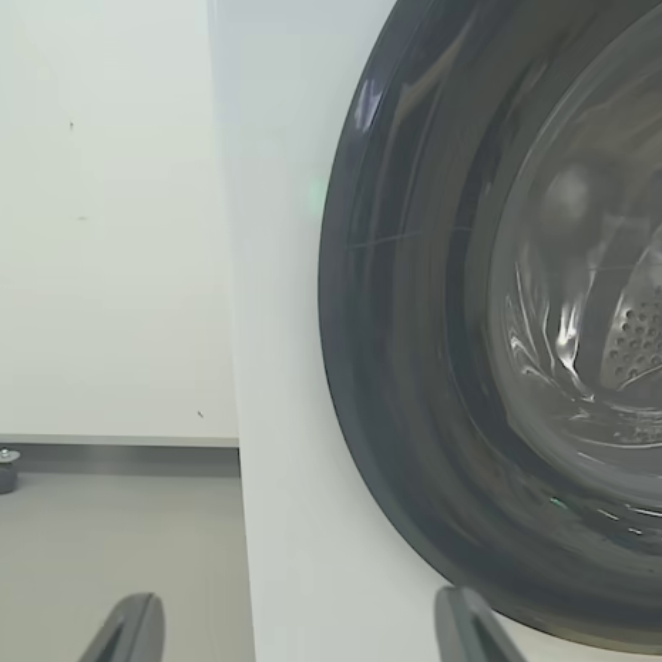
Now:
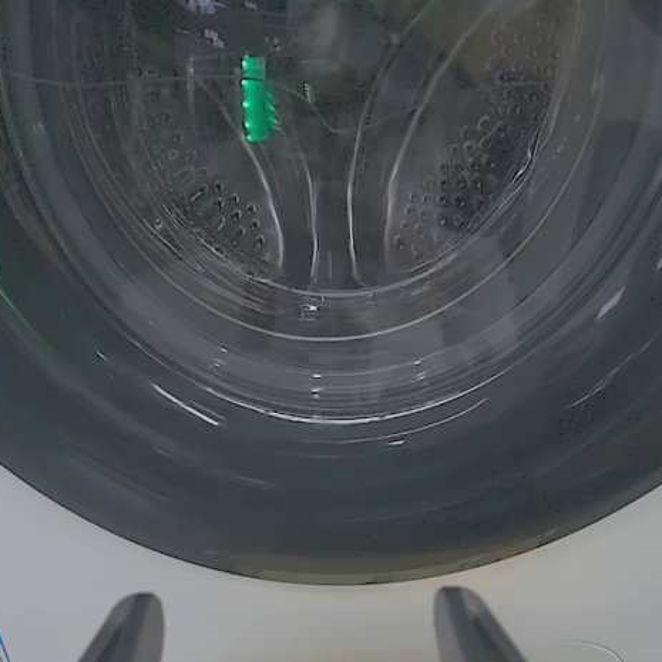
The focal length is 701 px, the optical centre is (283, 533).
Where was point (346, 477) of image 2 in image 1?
out of view
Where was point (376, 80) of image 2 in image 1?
out of view
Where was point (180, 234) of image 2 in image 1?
[552, 369]
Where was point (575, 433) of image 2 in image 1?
out of view
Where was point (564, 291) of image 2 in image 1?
out of view
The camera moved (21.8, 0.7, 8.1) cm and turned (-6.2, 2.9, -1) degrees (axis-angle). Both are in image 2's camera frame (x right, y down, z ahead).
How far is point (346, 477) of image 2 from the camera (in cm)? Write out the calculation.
Same point in image 1: out of view, so can't triangulate
Depth ~ 37.9 cm
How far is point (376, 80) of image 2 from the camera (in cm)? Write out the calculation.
Same point in image 1: out of view, so can't triangulate
Depth ~ 34.2 cm
